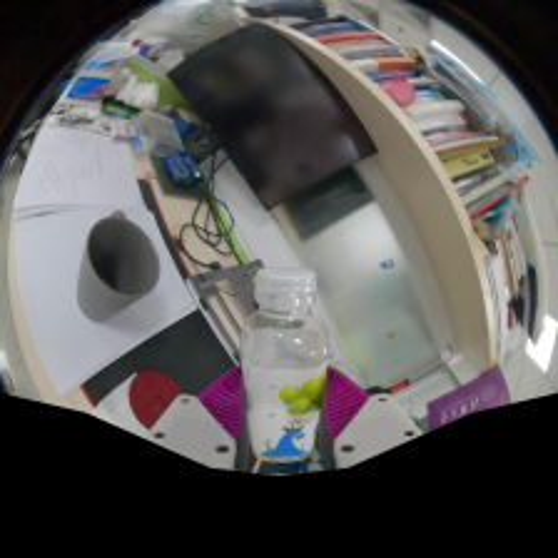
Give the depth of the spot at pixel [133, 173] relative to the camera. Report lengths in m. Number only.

0.335

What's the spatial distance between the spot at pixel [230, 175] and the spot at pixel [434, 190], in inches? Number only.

20.5

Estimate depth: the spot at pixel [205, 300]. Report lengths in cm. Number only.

37.9

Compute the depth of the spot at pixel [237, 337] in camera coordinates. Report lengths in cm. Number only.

42.0

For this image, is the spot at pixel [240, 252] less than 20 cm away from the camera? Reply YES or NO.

NO.

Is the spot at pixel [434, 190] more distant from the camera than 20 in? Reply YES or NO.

NO.

